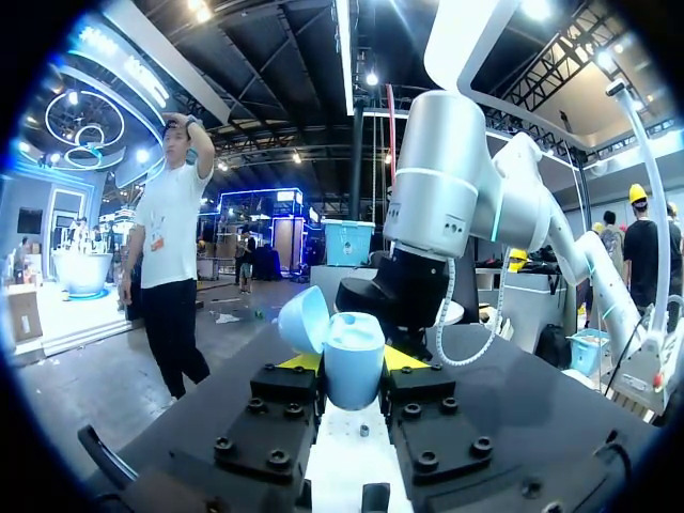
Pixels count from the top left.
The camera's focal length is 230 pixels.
Quick one: depth of the point at (483, 301)? I need it in feet. approx. 6.8 ft
how far away is the earbud case @ (353, 358) from the camera in this shot
I need it in feet. approx. 0.3 ft
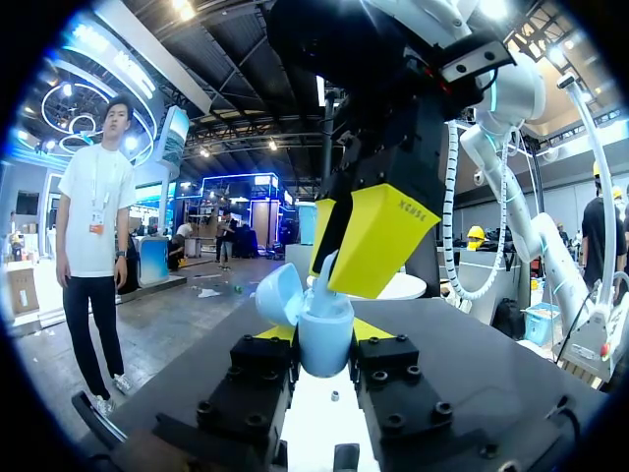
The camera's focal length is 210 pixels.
Quick one: depth of the point at (169, 147)? I need it in feet. approx. 7.3 ft
how far away is the point at (299, 189) from the camera in this shot
I need it in feet. approx. 21.0 ft
